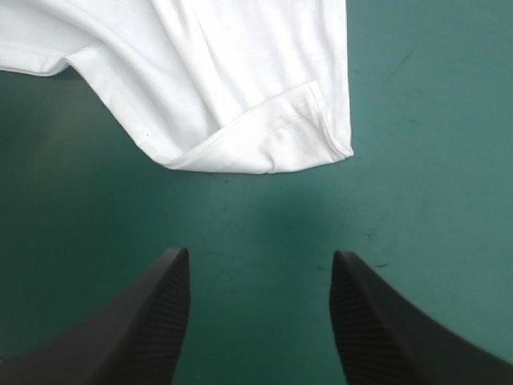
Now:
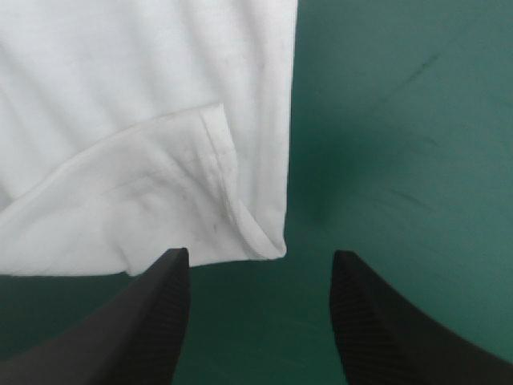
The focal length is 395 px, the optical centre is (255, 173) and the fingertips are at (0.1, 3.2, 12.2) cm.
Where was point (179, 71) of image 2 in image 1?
[295, 69]
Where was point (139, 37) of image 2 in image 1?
[277, 57]
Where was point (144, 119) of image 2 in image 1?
[279, 92]
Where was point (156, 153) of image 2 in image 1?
[285, 105]
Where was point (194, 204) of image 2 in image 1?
[304, 133]
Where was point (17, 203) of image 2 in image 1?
[221, 130]
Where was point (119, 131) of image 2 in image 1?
[268, 99]
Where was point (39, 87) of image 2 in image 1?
[232, 80]
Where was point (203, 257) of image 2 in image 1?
[309, 161]
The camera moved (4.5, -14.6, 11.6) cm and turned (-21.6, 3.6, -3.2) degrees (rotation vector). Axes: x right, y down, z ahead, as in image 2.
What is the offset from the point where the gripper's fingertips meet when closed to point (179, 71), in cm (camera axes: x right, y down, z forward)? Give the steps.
Match in image 1: (295, 69)
Lens distortion: small
Without the rotation = (295, 69) rotated by (21.6, -3.6, 3.2) degrees = (287, -114)
Shift in y = -114 - 71 = -185 px
Pixels from centre = -114 - 173 = -287 px
Depth = (focal length × move down - pixels from centre × move ahead) / shift = (395 × (-14.6) - (-287) × 11.6) / (-185) = (-5767 - (-3329.2)) / (-185) = -2437.8 / (-185) = 13.2 cm
Right of the camera = (x - centre x) × depth / focal length = (179 - 255) × 13.2 / 395 = -2.5 cm
Down from the camera = (y - centre y) × depth / focal length = (71 - 173) × 13.2 / 395 = -3.4 cm
Offset = (right, down, depth) - fingertips = (-2.5, -3.4, 13.2) - (0.1, 3.2, 12.2) = (-2.6, -6.6, 1.0) cm
Would the fingertips close on that exact spot? no
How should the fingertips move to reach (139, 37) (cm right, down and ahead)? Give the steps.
Match in image 1: (277, 57)
Lens distortion: small
Without the rotation = (277, 57) rotated by (21.6, -3.6, 3.2) degrees = (267, -133)
Shift in y = -133 - 37 = -170 px
Pixels from centre = -133 - 173 = -306 px
Depth = (focal length × move down - pixels from centre × move ahead) / shift = (395 × (-14.6) - (-306) × 11.6) / (-170) = (-5767 - (-3549.6)) / (-170) = -2217.4 / (-170) = 13.0 cm
Right of the camera = (x - centre x) × depth / focal length = (139 - 255) × 13.0 / 395 = -3.8 cm
Down from the camera = (y - centre y) × depth / focal length = (37 - 173) × 13.0 / 395 = -4.5 cm
Offset = (right, down, depth) - fingertips = (-3.8, -4.5, 13.0) - (0.1, 3.2, 12.2) = (-3.9, -7.7, 0.8) cm
Would the fingertips close on that exact spot? no
